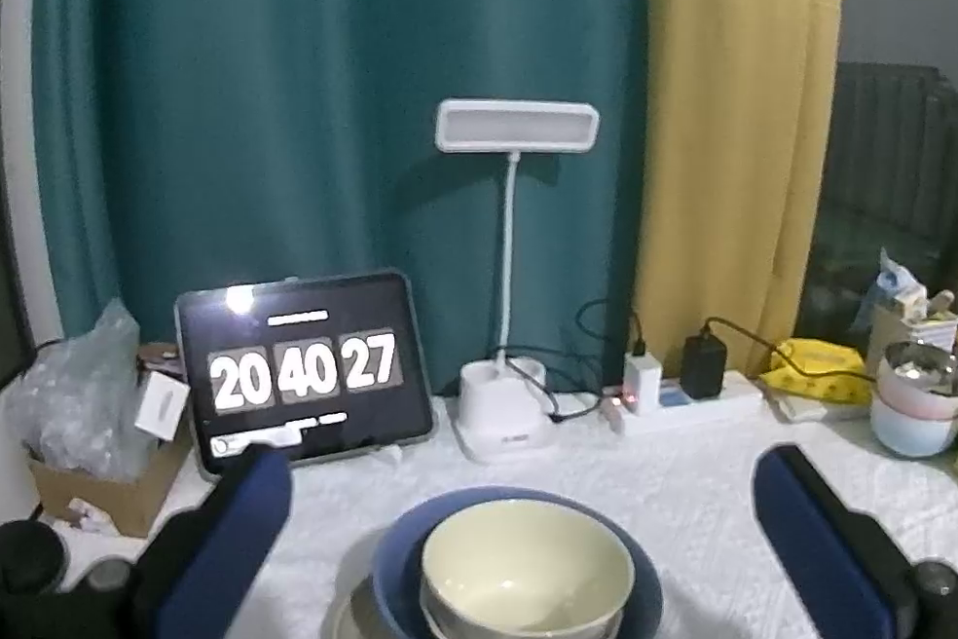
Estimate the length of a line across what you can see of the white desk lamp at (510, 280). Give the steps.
Real size ≈ 35.0 cm
Endpoints: (503, 460), (518, 100)
Apparent size = sqrt((518 - 503)^2 + (460 - 100)^2) = 360 px
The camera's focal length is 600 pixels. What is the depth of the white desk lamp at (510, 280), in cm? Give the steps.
Depth = focal length * real size / apparent size = 600 * 35.0 / 360 = 58.3 cm
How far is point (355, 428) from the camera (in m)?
0.56
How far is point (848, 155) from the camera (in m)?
1.19
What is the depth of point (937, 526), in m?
0.44
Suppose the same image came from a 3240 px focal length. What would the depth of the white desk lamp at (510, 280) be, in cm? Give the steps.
Depth = focal length * real size / apparent size = 3240 * 35.0 / 360 = 315.0 cm
